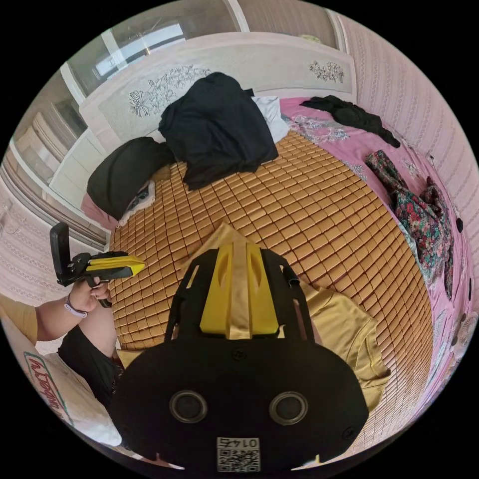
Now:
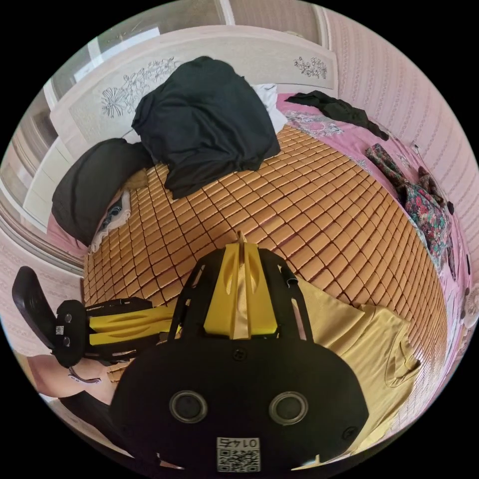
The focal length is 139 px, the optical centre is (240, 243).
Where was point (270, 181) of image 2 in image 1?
[263, 182]
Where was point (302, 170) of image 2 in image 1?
[293, 174]
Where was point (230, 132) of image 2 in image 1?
[235, 141]
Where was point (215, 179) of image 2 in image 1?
[221, 177]
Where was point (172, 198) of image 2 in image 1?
[188, 190]
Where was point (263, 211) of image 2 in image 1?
[253, 206]
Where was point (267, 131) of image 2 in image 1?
[265, 141]
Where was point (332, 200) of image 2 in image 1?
[312, 200]
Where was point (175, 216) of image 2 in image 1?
[189, 203]
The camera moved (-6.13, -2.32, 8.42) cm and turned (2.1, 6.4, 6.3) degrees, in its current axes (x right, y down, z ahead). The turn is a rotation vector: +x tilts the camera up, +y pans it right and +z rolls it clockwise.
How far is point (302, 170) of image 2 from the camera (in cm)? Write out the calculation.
Same point in image 1: (293, 174)
Lens distortion: too large to triangulate
Depth by eye ≈ 28.7 cm
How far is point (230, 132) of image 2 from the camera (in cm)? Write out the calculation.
Same point in image 1: (235, 141)
Lens distortion: too large to triangulate
Depth by eye ≈ 26.1 cm
